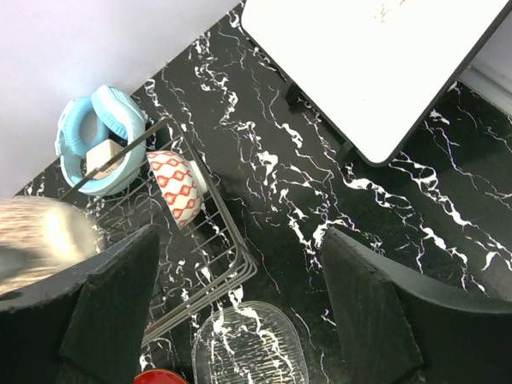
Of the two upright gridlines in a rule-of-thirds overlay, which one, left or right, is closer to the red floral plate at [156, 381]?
Left.

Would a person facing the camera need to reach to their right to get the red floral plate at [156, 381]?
Yes.

